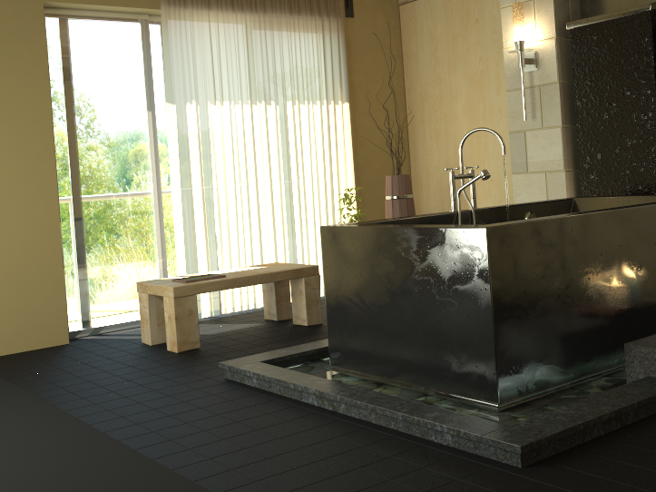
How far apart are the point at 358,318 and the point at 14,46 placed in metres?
3.02

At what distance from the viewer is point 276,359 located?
4197mm

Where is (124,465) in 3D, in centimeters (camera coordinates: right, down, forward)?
(-74, 80, 295)

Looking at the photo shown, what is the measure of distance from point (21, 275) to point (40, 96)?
119 centimetres

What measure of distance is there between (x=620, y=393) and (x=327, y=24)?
4.37 meters

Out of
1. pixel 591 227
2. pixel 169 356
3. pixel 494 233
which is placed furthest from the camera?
pixel 169 356

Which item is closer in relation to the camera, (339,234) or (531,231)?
(531,231)

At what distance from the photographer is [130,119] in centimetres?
581

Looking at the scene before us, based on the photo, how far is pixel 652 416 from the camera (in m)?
3.16

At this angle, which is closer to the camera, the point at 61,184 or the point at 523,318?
the point at 523,318

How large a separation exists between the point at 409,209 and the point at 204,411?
3085 mm

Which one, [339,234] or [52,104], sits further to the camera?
[52,104]

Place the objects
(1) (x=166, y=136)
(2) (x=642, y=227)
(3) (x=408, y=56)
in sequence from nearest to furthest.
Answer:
(2) (x=642, y=227)
(1) (x=166, y=136)
(3) (x=408, y=56)

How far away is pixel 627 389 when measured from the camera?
324 cm

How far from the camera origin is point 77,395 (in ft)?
13.1

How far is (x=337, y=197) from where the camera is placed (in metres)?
6.78

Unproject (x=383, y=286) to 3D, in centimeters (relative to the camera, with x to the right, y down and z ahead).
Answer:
(25, 18, 371)

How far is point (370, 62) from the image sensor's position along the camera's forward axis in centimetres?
702

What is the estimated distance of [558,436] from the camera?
2.79 metres

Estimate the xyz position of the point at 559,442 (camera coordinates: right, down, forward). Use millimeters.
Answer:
(783, 664, 2832)

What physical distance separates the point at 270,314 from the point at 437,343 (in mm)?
2479

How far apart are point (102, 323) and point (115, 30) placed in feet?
6.99

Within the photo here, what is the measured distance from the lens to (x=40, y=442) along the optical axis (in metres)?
3.27
